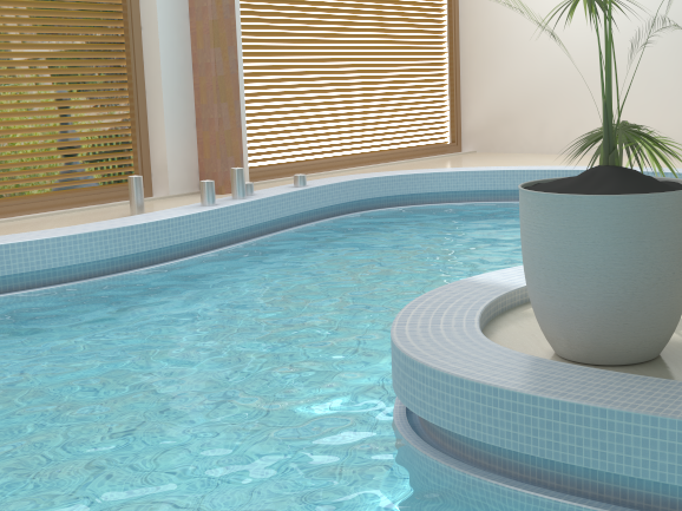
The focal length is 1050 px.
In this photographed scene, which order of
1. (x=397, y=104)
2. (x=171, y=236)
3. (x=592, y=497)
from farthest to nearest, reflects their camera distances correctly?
(x=397, y=104), (x=171, y=236), (x=592, y=497)

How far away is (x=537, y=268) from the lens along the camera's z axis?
3.75 m

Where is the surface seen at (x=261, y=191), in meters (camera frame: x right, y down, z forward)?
(-0.69, -0.56, 9.22)

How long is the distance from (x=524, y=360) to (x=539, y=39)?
10017 mm

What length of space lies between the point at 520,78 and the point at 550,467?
10409 millimetres

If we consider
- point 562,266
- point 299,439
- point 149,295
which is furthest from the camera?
point 149,295

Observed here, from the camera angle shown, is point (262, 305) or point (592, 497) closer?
point (592, 497)

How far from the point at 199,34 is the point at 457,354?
663cm

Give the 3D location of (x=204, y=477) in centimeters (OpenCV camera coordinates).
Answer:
(-46, 75, 360)

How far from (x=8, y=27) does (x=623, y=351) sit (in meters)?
6.73

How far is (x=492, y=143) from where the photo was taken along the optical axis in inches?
536

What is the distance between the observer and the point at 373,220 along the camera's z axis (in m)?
9.63

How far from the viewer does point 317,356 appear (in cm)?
504

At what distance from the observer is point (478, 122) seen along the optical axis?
1370 centimetres

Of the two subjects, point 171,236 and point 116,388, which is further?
point 171,236

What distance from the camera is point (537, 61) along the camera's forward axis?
42.7 feet

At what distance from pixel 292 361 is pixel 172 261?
3035 millimetres

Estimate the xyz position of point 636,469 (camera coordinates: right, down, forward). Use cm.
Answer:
(87, 63, 304)

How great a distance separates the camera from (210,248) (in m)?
8.31

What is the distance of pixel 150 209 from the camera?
891cm

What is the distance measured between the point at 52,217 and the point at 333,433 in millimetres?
5258

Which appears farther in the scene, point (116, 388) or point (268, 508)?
point (116, 388)

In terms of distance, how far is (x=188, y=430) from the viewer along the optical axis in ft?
13.4
